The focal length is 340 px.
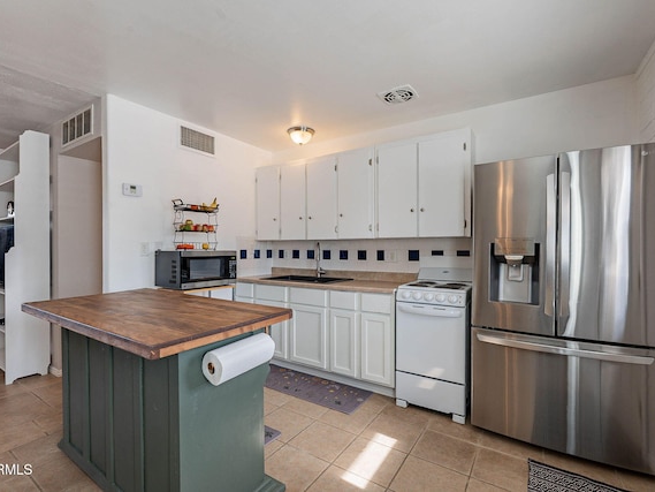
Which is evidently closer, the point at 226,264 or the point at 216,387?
the point at 216,387

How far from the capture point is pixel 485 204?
2307mm

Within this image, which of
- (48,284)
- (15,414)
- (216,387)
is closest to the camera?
(216,387)

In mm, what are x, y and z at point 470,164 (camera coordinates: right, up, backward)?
(1146, 658, -2798)

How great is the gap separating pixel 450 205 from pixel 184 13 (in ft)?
7.37

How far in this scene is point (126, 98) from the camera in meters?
2.76

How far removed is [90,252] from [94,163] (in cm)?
93

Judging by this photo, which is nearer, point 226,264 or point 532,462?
point 532,462

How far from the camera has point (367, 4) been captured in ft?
5.67

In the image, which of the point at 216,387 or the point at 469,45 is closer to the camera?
the point at 216,387

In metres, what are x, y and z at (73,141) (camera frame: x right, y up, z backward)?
(-2.29, 0.94, -3.02)

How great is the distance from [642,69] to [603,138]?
1.52 ft

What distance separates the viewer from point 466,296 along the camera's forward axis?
8.15 ft

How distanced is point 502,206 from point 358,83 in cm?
135

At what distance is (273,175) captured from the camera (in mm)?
3917

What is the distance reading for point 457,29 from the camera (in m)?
1.95

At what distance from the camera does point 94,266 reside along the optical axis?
11.5ft

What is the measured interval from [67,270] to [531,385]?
4.01 metres

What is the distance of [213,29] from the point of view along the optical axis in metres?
1.90

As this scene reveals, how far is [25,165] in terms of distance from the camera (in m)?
3.07

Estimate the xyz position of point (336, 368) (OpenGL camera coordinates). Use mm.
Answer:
(79, -1076, -3033)

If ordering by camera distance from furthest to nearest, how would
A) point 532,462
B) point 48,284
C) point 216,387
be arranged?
1. point 48,284
2. point 532,462
3. point 216,387

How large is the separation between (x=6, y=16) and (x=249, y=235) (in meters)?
2.62
